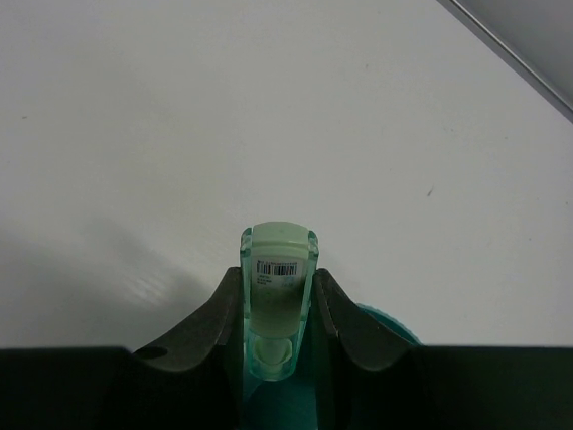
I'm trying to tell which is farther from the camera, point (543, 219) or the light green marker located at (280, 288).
Point (543, 219)

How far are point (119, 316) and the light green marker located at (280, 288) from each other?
16.2 cm

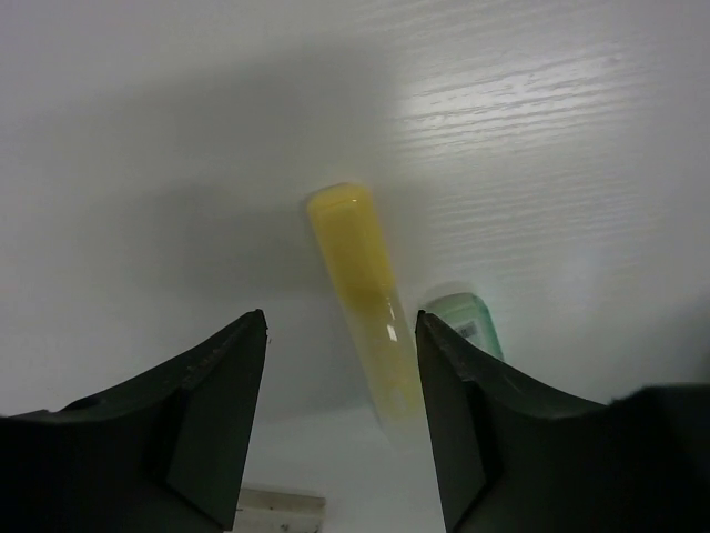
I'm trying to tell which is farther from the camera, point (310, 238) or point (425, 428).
Point (425, 428)

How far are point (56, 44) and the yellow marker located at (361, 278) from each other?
13.7 cm

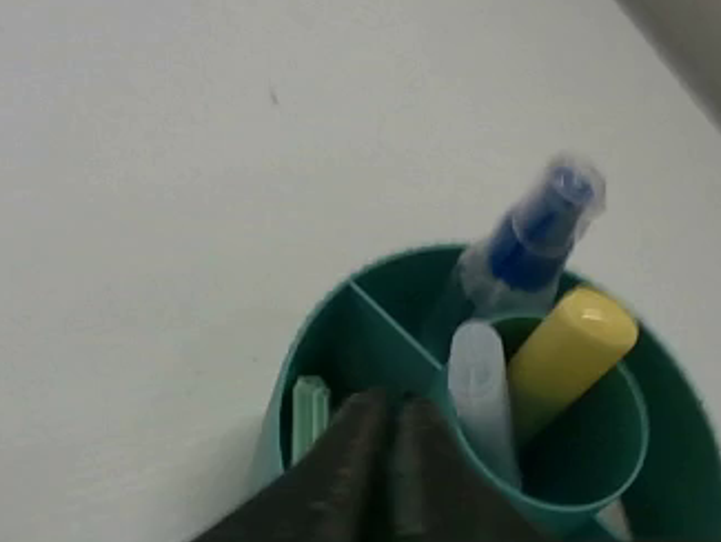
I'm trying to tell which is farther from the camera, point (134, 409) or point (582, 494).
Point (134, 409)

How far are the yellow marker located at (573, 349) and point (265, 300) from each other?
17.8 cm

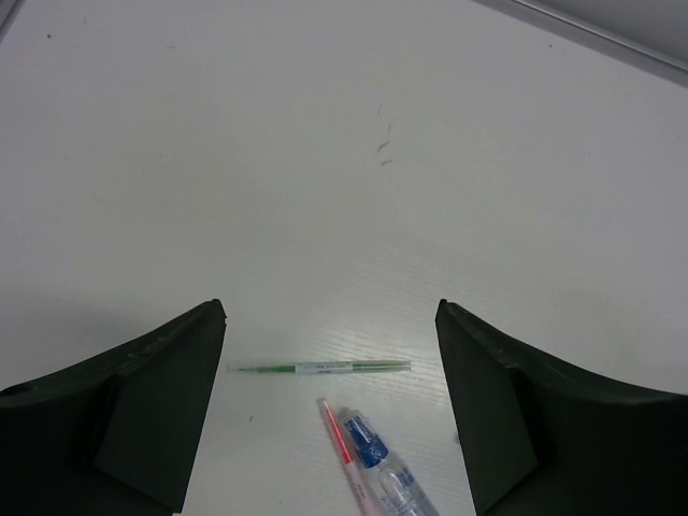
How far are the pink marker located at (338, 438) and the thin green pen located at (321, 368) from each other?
5.7 cm

